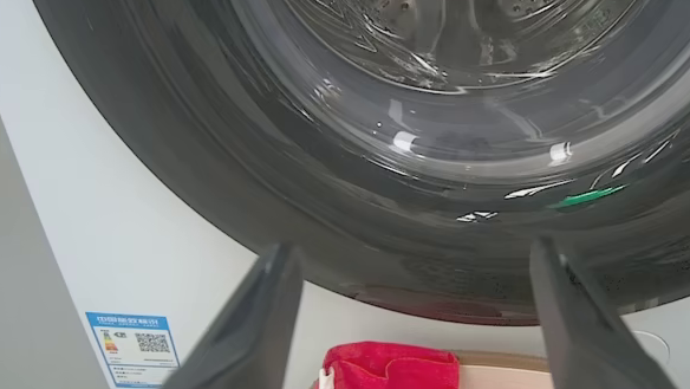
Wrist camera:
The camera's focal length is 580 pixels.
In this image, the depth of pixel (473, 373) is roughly 19.1 inches.
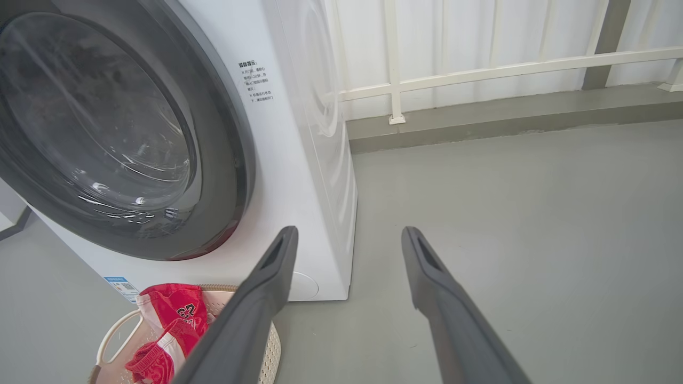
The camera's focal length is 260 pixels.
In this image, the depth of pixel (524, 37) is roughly 40.7 inches.
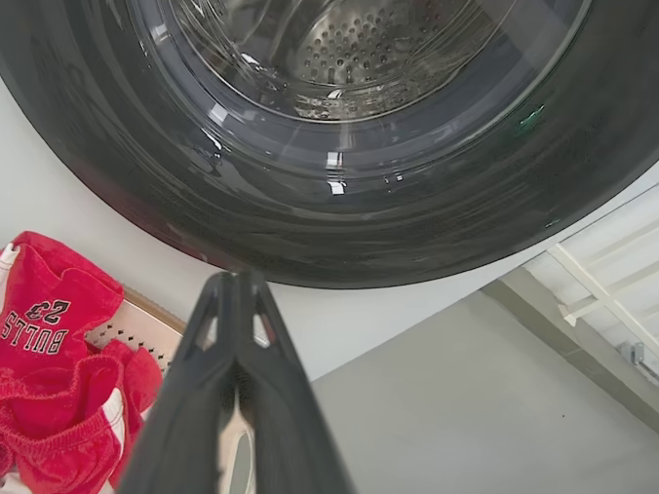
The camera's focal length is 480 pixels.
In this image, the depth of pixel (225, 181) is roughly 15.8 inches.
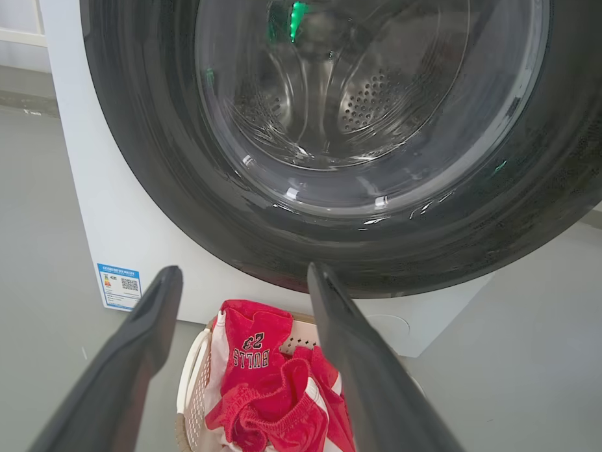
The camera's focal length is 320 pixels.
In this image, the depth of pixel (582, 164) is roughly 13.6 inches.
